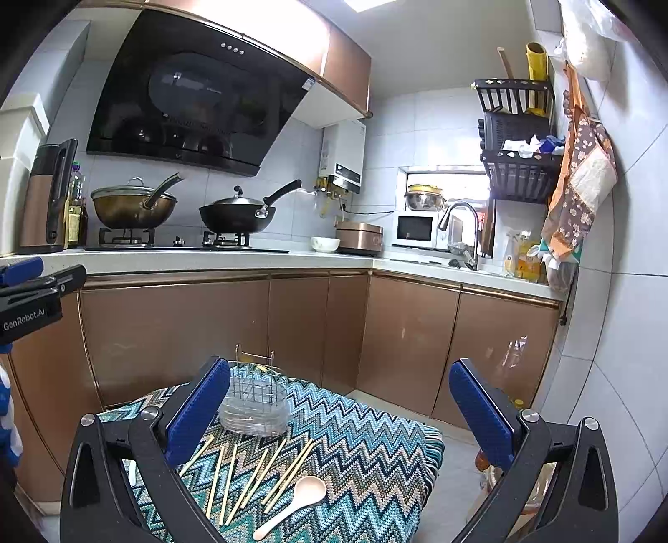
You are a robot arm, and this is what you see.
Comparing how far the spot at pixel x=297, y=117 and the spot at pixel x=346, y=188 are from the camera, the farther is the spot at pixel x=346, y=188.
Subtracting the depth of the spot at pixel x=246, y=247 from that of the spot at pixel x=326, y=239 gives 0.59 metres.
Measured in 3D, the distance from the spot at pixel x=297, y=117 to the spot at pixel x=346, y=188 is 0.60 metres.
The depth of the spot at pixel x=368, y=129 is 1.82 metres.
